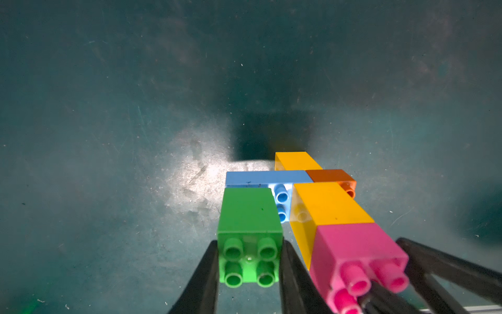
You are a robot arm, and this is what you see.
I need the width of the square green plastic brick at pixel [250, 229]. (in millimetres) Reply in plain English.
It's about 31 mm across.
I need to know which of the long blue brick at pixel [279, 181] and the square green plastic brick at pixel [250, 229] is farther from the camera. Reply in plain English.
The long blue brick is further away.
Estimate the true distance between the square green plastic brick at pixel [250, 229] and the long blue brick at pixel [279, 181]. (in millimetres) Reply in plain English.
They're about 47 mm apart.
